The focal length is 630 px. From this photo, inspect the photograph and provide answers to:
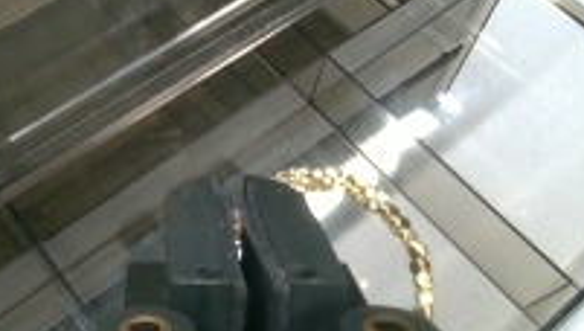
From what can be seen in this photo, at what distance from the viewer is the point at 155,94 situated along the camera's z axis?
11.2 cm

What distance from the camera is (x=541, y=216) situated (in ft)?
0.769

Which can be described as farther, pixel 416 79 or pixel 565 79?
pixel 565 79

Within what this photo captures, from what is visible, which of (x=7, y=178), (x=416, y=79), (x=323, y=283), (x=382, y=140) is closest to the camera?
(x=323, y=283)

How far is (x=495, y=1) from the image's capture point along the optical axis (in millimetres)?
209

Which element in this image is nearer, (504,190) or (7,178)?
(7,178)

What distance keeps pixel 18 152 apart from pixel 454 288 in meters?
0.156

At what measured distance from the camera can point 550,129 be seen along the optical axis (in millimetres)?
255

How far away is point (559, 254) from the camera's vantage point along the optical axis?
0.228m

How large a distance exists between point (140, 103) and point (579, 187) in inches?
7.19

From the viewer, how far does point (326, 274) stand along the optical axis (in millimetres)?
80

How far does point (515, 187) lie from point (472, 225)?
0.023 meters

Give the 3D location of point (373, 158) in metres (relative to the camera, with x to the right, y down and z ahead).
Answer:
(0.028, -0.002, 0.236)

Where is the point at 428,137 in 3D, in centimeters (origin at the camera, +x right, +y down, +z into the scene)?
(4.8, -1.0, 24.4)

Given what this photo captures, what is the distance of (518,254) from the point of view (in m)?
0.226

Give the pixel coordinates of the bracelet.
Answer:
(396, 239)

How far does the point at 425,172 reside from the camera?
23.7cm
